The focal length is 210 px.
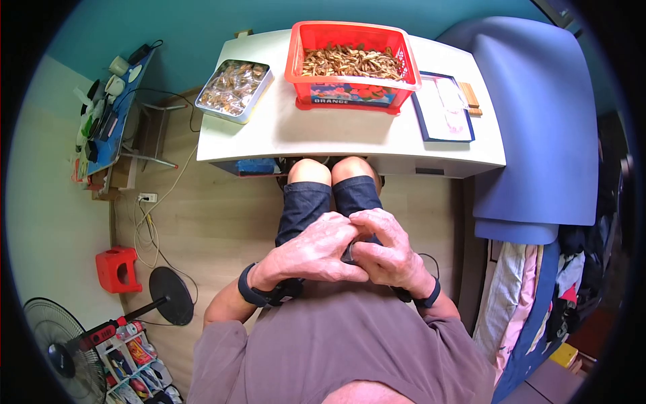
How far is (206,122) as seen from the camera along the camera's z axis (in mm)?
514

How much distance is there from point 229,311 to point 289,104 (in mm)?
498

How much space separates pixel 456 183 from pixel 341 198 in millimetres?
725

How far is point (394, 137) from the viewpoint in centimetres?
49.4

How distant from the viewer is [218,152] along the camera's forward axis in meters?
0.503

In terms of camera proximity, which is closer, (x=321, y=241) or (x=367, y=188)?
(x=321, y=241)

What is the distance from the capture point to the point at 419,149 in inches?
19.35

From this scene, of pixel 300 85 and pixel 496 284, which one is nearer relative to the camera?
pixel 300 85

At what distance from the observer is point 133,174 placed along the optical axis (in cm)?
96.0

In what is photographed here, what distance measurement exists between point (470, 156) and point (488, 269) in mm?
449

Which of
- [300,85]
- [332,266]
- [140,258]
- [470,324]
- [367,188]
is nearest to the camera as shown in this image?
[332,266]

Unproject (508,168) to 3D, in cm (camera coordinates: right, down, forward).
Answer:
(62.9, -12.5, 46.0)

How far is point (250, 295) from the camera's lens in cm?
26.5

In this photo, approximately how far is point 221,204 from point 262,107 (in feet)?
1.972

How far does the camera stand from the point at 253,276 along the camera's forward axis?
263mm

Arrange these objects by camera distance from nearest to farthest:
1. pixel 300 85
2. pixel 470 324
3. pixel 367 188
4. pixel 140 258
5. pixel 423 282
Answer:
pixel 423 282
pixel 300 85
pixel 367 188
pixel 470 324
pixel 140 258

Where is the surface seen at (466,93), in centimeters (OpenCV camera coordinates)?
(48.2, -36.6, 47.2)

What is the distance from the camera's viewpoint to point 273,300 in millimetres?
316

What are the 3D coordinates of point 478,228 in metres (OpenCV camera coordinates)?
(0.616, 0.087, 0.621)

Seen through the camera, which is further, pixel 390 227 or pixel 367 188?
pixel 367 188

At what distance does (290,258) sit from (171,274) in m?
1.100

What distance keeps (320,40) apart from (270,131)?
11.79 inches

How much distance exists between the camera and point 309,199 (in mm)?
469
